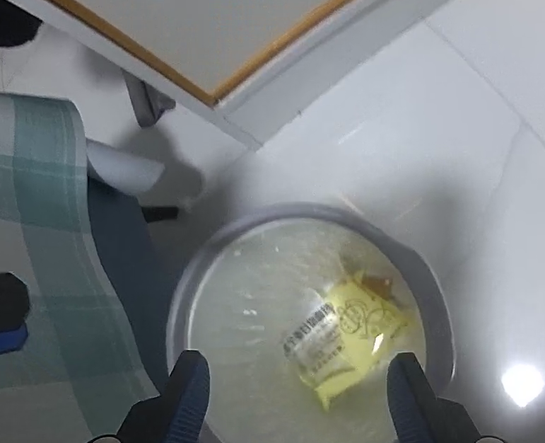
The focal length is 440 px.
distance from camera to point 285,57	48.0 cm
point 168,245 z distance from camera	65.0 cm
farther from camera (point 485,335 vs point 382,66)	point 382,66
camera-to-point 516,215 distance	43.4 cm
